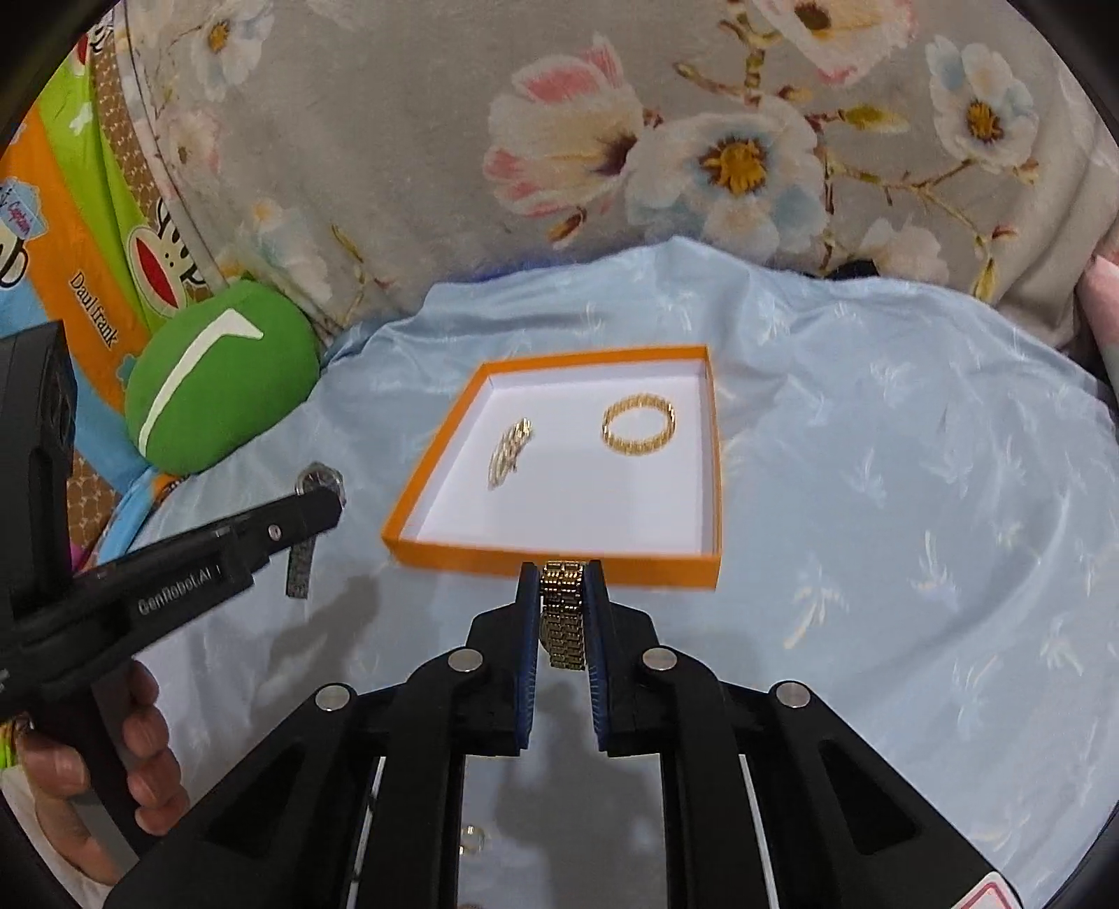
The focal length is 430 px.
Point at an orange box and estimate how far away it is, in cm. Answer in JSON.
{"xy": [577, 500], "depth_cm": 29.0}
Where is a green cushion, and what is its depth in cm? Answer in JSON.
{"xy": [235, 361], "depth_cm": 47.4}
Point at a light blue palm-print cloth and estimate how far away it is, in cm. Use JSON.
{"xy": [922, 490], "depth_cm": 22.2}
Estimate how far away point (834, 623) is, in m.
0.18
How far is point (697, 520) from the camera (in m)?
0.25
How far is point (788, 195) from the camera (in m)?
0.33
